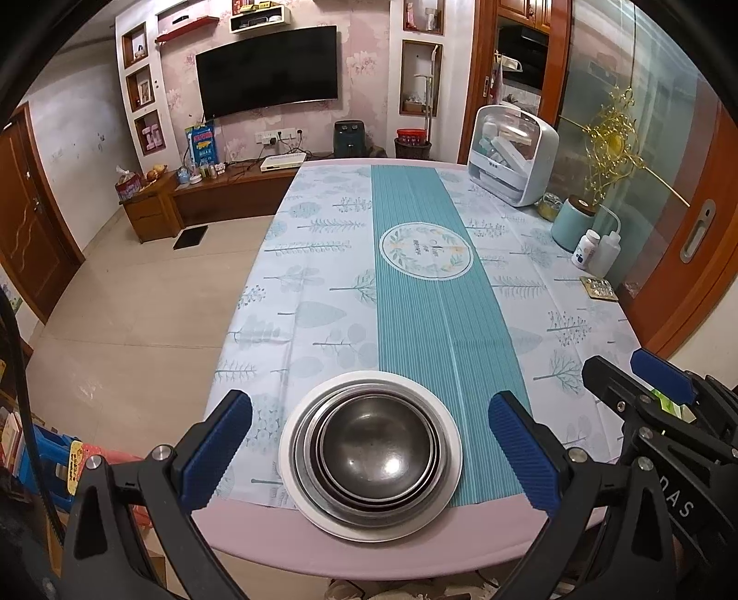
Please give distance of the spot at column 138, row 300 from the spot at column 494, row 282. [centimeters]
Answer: approximately 209.4 centimeters
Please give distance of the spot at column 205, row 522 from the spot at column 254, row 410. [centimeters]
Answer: approximately 18.3 centimeters
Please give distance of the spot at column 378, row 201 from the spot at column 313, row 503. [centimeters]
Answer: approximately 69.8 centimeters
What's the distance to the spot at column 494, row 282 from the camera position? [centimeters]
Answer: approximately 53.1 centimeters
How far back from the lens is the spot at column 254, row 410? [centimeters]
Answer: approximately 36.0 centimeters
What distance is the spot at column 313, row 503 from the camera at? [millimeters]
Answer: approximately 266 millimeters
